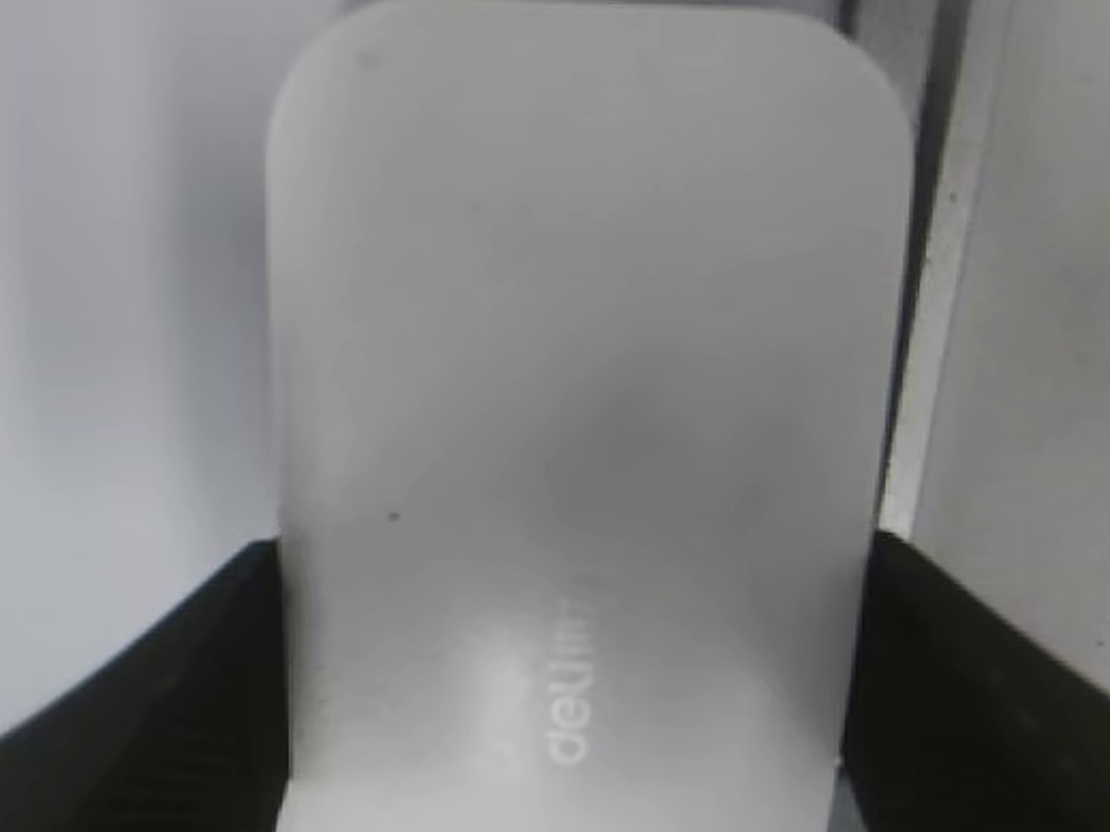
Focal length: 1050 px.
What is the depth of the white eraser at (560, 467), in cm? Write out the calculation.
True span ≈ 6.0 cm
Endpoints: (283, 467), (877, 467)
Span in the image = 877 − 283 = 594 px
Distance = focal length × true span ÷ span in the image = 1050 × 6.0 ÷ 594 = 10.6 cm
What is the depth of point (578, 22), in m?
0.095
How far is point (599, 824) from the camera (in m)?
0.113
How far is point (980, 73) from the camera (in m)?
0.128
